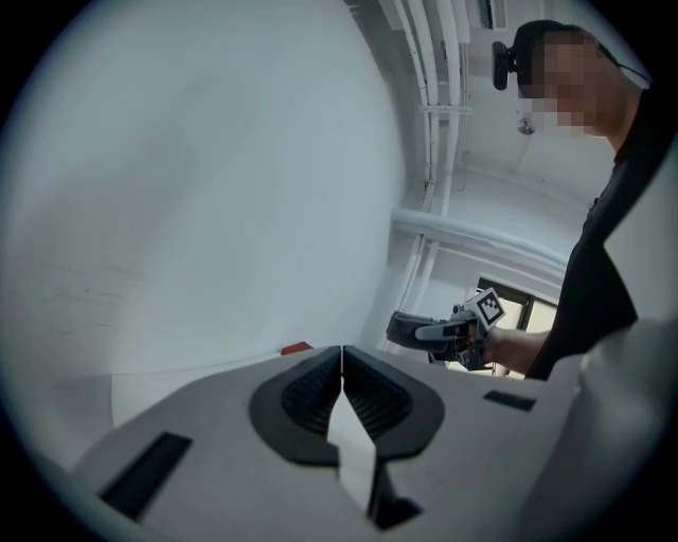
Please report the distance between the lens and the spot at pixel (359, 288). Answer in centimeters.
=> Roughly 137.0 centimeters from the viewpoint.
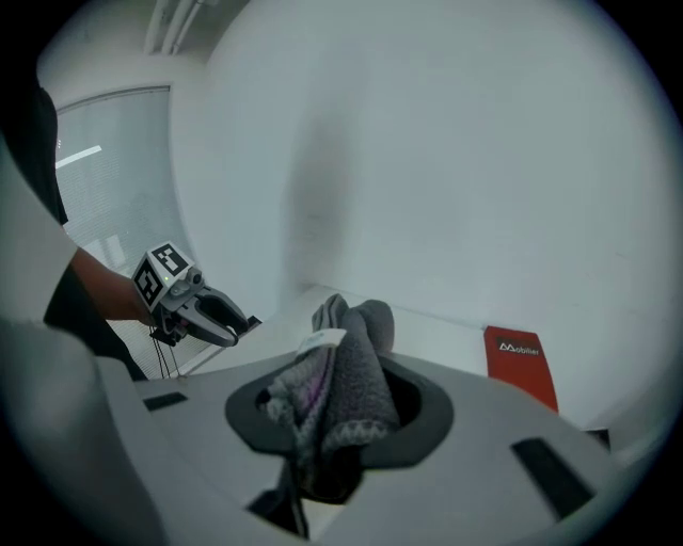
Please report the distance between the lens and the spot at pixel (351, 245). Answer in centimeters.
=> Roughly 53.2 centimeters from the viewpoint.
